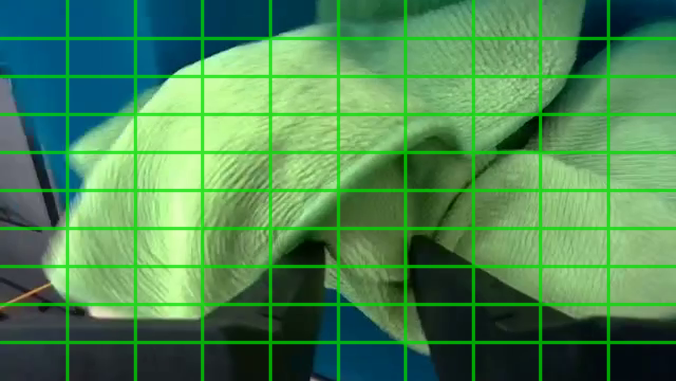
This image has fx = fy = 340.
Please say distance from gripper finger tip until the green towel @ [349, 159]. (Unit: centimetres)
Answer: 3.6
